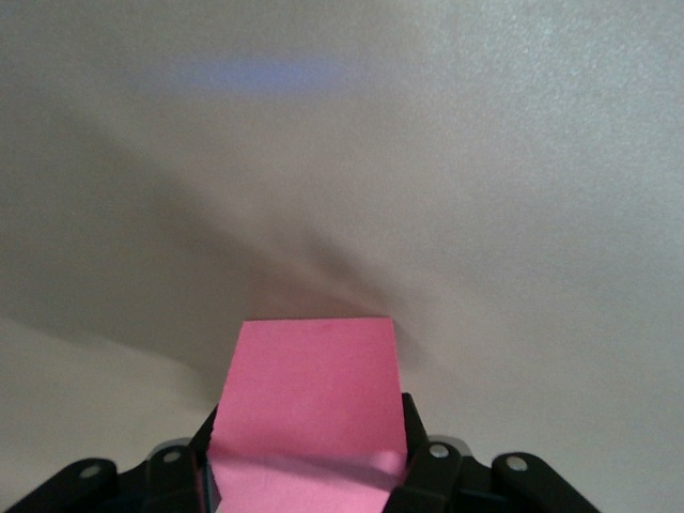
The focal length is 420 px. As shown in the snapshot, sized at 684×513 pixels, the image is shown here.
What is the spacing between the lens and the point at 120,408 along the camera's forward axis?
19.0 centimetres

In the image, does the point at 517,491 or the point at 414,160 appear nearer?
the point at 517,491

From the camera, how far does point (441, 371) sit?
17.5 cm

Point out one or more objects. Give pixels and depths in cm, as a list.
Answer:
- pink block [310, 402]: 12.0 cm

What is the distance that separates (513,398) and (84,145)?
0.630 feet

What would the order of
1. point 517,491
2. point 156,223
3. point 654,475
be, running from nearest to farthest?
point 517,491
point 156,223
point 654,475

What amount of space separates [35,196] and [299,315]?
0.10 meters

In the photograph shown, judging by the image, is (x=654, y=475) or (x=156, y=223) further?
(x=654, y=475)

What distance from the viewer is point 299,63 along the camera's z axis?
4.59 inches

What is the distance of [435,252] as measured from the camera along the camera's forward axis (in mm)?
146

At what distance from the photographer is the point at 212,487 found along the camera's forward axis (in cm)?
11.9

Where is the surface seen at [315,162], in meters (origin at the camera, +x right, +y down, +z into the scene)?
(-0.009, -0.030, 0.131)

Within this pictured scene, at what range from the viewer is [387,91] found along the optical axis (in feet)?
0.39

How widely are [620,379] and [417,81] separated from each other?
0.15m

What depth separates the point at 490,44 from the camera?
0.11 metres

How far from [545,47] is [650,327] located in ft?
0.39

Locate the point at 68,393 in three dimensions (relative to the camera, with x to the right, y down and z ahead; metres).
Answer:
(-0.125, 0.061, 0.185)

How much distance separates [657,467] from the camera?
0.20m
